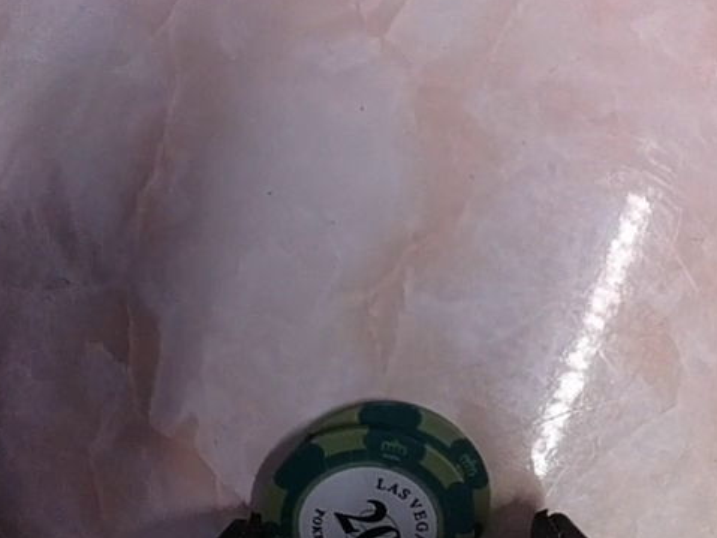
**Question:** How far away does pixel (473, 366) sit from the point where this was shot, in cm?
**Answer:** 9.5 centimeters

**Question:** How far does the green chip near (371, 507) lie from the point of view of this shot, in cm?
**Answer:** 8.8 centimeters

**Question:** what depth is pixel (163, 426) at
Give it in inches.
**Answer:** 3.8 inches

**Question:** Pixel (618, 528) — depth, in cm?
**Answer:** 9.3 centimeters

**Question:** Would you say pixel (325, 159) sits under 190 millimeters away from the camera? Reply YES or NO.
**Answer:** YES

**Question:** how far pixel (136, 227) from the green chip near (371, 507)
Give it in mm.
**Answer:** 69 millimeters

